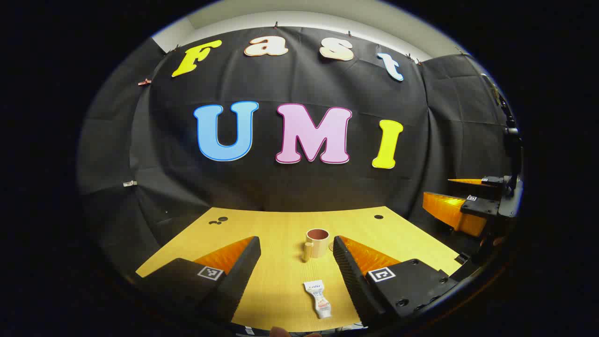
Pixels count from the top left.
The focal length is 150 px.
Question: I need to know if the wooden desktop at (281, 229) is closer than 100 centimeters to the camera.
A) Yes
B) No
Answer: A)

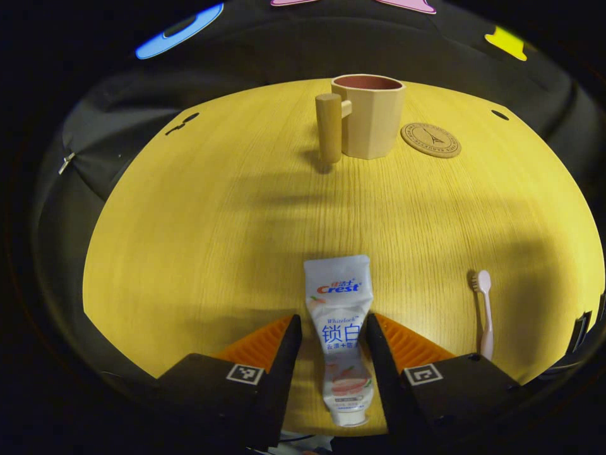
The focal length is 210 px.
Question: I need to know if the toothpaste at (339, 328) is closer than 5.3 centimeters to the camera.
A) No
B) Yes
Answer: A)

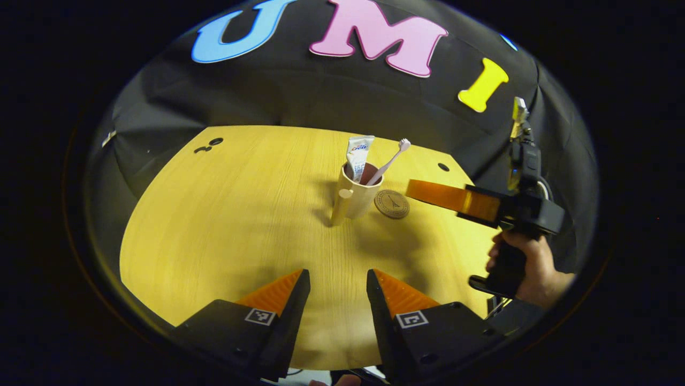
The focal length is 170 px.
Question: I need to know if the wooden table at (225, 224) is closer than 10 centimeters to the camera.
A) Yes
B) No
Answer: B)

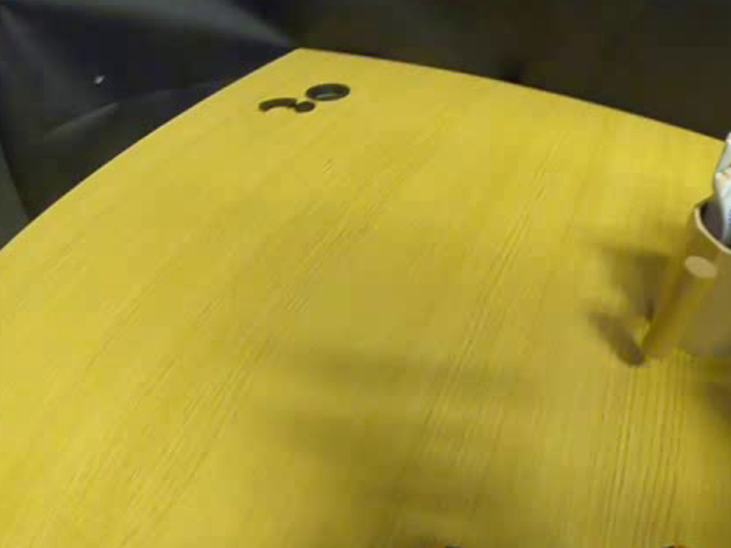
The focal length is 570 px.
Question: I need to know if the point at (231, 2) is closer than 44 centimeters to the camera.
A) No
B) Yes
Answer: A)

